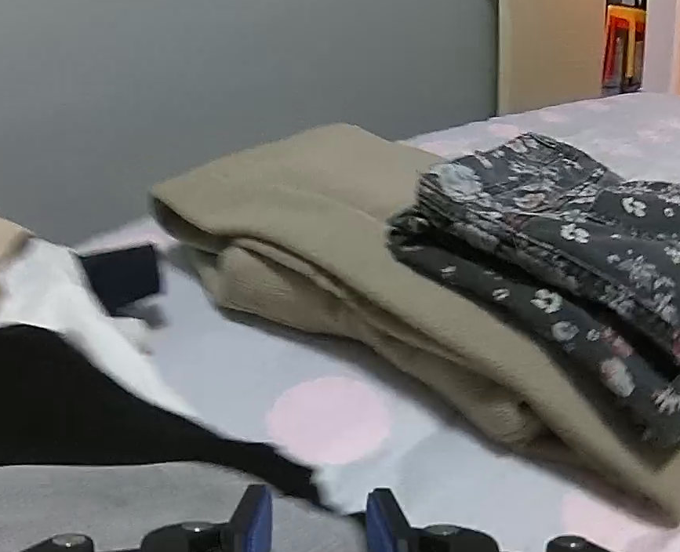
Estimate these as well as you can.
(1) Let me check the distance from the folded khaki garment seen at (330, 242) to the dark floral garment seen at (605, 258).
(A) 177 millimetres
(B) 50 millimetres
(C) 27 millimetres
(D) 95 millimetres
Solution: (A) 177 millimetres
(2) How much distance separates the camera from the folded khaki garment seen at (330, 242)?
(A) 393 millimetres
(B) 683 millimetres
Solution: (A) 393 millimetres
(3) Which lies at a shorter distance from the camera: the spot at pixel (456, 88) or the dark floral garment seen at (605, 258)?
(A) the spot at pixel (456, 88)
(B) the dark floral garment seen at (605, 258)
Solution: (B) the dark floral garment seen at (605, 258)
